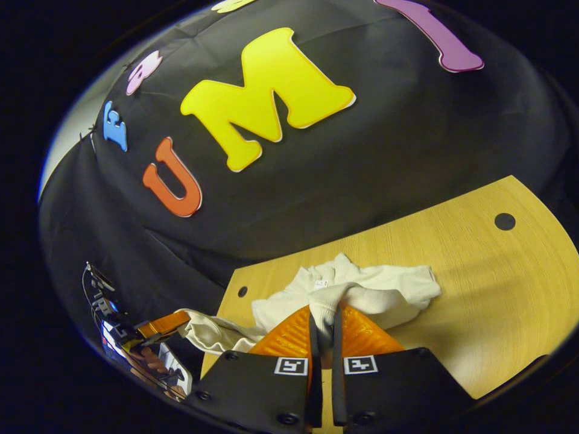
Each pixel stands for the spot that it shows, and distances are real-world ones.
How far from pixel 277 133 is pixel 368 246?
1.300 ft

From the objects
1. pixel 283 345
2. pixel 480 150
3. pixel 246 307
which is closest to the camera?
pixel 283 345

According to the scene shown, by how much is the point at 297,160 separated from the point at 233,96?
0.242m

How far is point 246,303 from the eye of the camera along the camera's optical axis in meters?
0.626

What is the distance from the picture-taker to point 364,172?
0.414 m

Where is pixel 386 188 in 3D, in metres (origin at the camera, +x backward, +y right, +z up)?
(-0.428, 0.235, 0.081)

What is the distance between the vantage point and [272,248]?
0.697 meters

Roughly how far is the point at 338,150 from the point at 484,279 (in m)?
0.435

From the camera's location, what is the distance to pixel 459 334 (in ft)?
0.537

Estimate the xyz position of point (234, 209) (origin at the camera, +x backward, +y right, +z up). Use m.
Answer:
(-0.605, -0.178, 0.028)

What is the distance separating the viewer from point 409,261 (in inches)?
14.10

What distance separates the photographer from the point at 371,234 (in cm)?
50.2

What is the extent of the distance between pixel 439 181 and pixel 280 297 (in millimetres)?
557

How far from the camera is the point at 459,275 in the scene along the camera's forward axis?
0.249m

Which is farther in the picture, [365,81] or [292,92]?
[292,92]

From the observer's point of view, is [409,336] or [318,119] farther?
[318,119]

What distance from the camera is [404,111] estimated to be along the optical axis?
0.287 metres

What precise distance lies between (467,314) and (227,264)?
0.925 m

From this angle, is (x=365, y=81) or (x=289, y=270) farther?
(x=289, y=270)

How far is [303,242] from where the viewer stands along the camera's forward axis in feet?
2.086

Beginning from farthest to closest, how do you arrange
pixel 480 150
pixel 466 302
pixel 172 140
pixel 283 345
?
pixel 172 140
pixel 480 150
pixel 466 302
pixel 283 345

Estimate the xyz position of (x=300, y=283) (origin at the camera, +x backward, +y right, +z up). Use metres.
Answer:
(-0.523, 0.025, -0.213)

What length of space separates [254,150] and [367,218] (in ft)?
1.192
